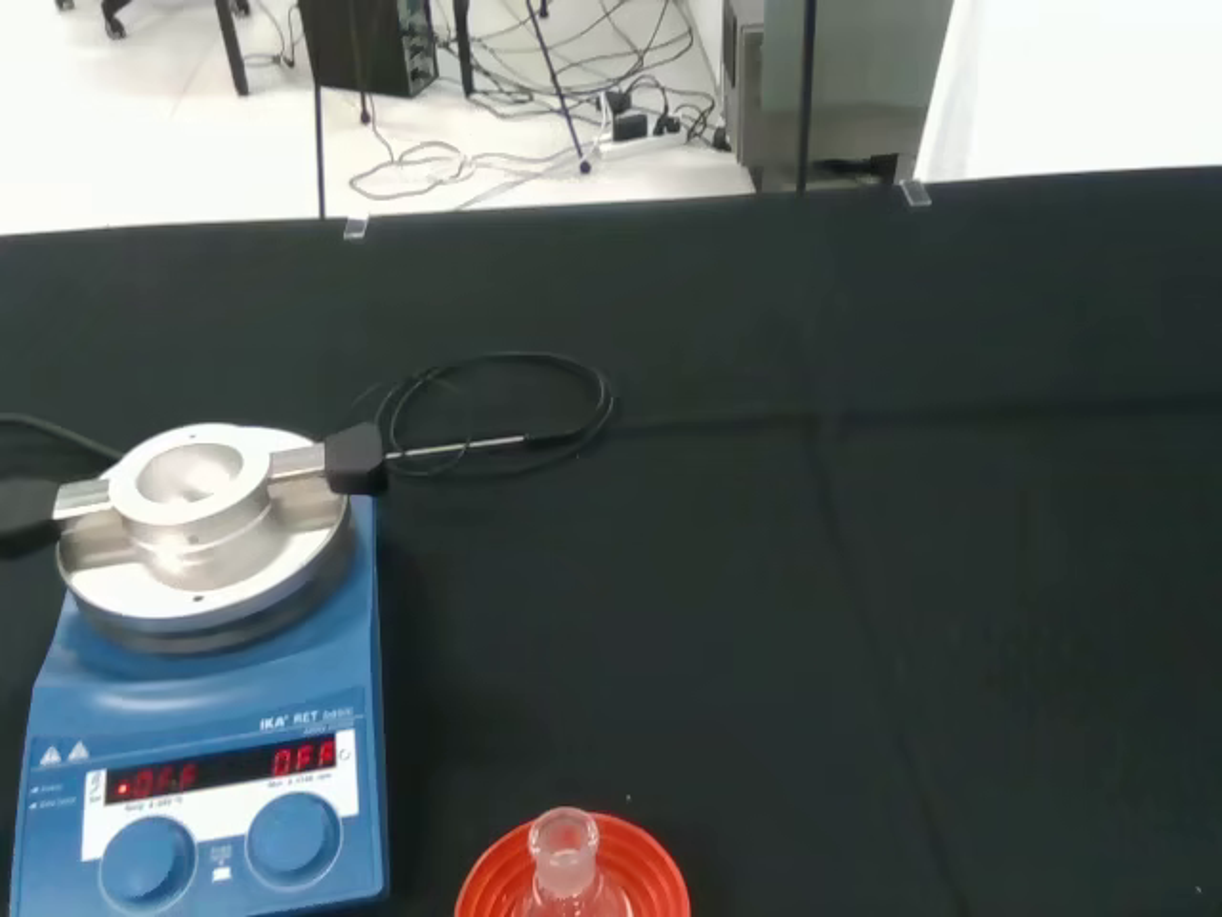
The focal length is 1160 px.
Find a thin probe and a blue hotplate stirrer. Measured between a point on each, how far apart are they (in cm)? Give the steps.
Thin probe: pixel (485, 446), depth ≈ 77.9 cm
Blue hotplate stirrer: pixel (207, 755), depth ≈ 53.5 cm
Offset across the image ≈ 17.5 cm
Depth offset = 77.9 - 53.5 = 24.4 cm
Straight-line distance = √(offset across the image² + depth offset²) = √(17.5² + 24.4²) = 30.0 cm
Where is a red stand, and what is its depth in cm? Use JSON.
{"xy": [501, 885], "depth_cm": 48.4}
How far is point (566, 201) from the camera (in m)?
2.506
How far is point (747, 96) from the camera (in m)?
2.249
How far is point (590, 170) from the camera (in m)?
2.614
